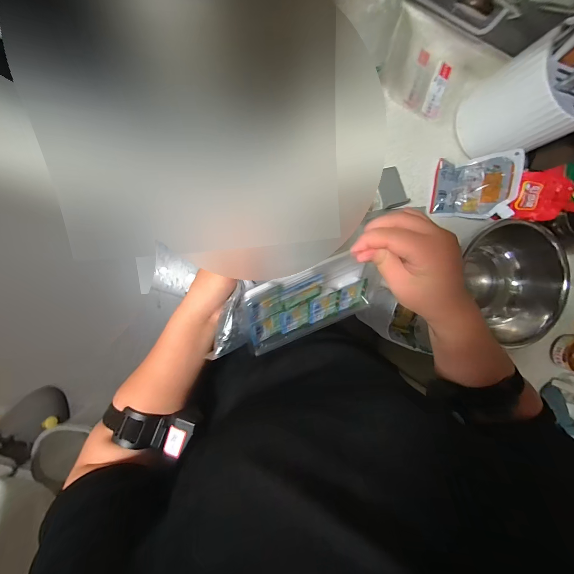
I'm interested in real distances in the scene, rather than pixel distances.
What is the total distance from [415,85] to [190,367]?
75.4 centimetres

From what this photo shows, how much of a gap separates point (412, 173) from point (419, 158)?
0.04 m

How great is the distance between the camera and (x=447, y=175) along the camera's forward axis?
64.6 cm

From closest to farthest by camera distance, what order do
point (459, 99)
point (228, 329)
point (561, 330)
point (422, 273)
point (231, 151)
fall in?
point (422, 273), point (228, 329), point (459, 99), point (561, 330), point (231, 151)

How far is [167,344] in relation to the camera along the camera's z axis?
1.012 feet

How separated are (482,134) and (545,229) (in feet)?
0.82

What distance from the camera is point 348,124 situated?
23.54 inches

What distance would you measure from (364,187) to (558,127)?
0.36 metres

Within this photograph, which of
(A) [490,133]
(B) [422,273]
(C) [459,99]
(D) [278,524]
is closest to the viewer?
(D) [278,524]

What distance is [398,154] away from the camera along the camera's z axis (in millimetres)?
644

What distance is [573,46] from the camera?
42.5 cm

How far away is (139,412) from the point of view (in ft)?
0.96

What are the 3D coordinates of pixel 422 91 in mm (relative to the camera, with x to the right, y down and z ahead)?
(315, -455, 628)

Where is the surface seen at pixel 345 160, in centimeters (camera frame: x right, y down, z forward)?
(13.7, -29.7, 63.5)

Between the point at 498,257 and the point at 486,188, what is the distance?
0.17 meters

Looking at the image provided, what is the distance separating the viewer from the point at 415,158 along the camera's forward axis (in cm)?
65.2

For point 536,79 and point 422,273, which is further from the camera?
point 536,79

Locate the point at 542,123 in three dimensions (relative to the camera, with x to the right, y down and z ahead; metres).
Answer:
(0.474, -0.303, 0.499)

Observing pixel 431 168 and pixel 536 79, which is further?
pixel 431 168

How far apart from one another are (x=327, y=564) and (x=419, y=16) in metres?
0.87

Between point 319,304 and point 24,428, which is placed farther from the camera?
point 24,428

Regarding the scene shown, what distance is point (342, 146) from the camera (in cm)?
62.5

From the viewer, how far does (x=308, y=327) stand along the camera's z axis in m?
0.33
